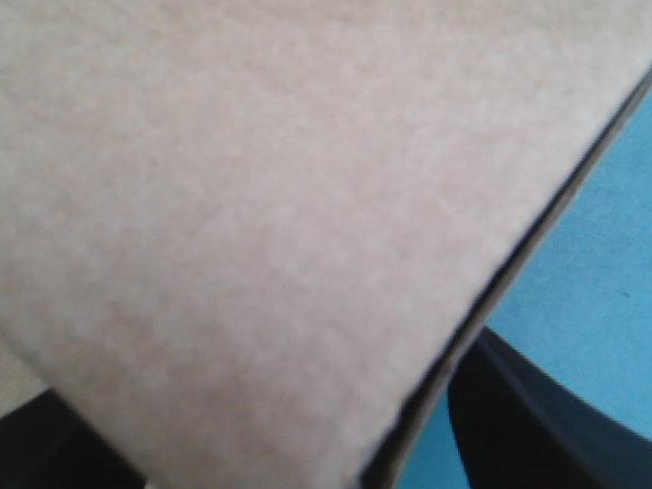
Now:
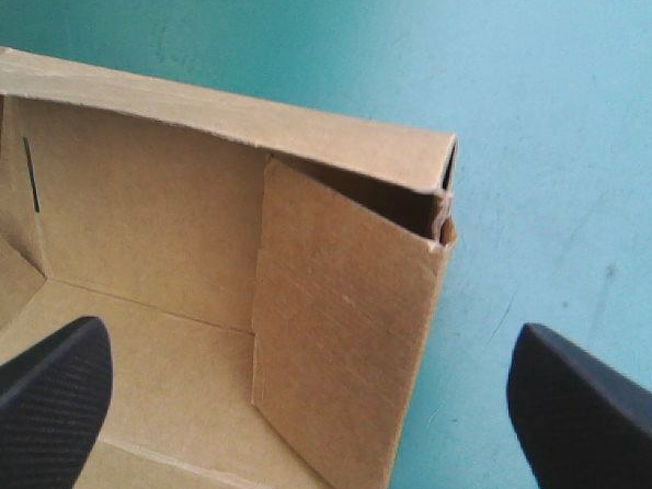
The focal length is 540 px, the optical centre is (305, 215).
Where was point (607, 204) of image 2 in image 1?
out of view
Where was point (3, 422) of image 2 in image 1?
on the gripper
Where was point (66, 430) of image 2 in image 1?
on the gripper
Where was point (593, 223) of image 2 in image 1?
out of view
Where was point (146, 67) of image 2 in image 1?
out of view
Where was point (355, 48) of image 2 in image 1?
out of view
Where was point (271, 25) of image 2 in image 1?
out of view
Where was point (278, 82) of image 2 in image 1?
out of view
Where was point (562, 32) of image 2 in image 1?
out of view
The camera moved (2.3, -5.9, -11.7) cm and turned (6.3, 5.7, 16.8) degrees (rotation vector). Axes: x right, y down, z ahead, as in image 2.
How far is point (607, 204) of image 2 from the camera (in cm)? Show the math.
In image 1: out of view, so can't triangulate
Depth by eye ~ 37.6 cm
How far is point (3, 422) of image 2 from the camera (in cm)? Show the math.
In image 1: it moves with the camera, so can't triangulate
Depth by eye ~ 8.2 cm
